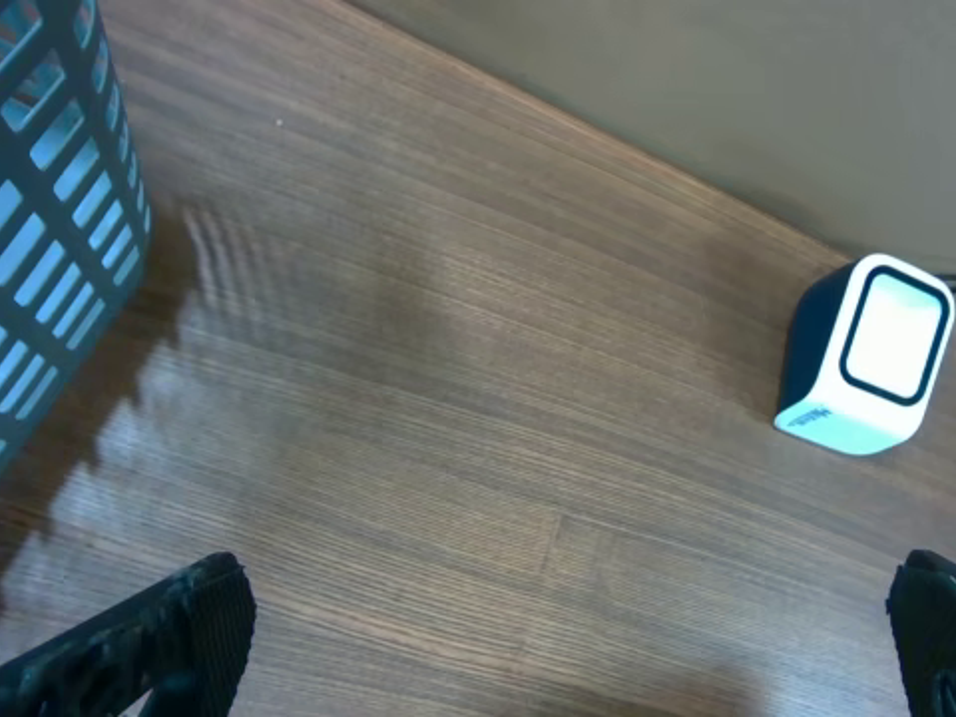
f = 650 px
> From the camera's viewpoint, is the gripper to the left of the white barcode scanner?
yes
> Versus the white barcode scanner, is the blue slatted basket @ (40,188) further right or further left in the image?
left
> Does the white barcode scanner lie farther from the camera than the blue slatted basket @ (40,188), or closer to it?
farther
> To reach the blue slatted basket @ (40,188), which vertical direction in the picture must the white barcode scanner travel?
up
